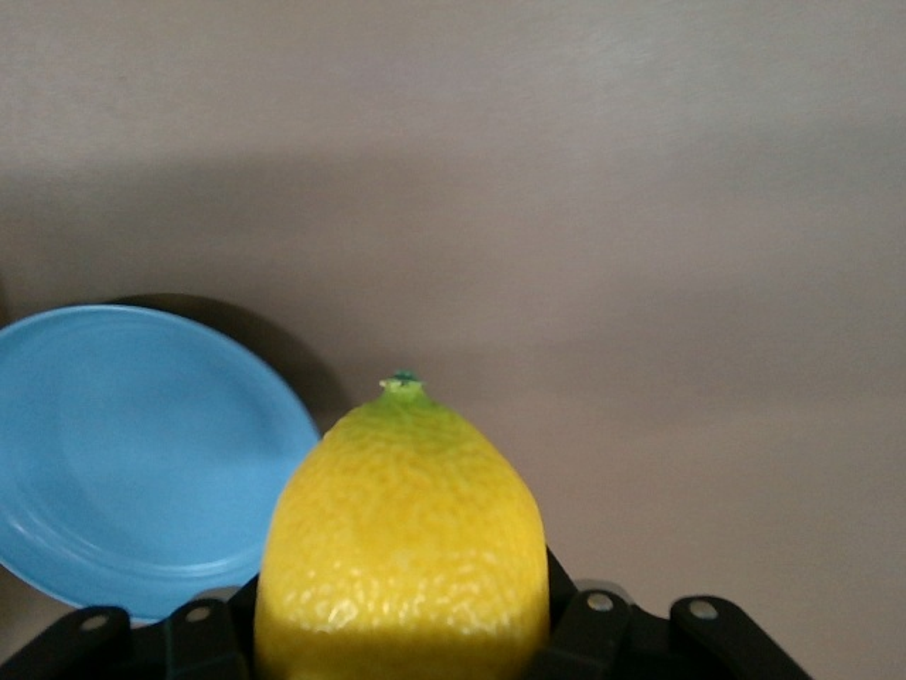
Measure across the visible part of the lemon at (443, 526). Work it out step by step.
Actual size: about 5.6 cm
Opposite edges: (271, 526), (541, 526)
Size in pixels = 541 - 271 = 270 px
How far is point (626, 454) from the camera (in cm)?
32.5
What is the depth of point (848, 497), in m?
0.343
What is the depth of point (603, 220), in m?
0.274
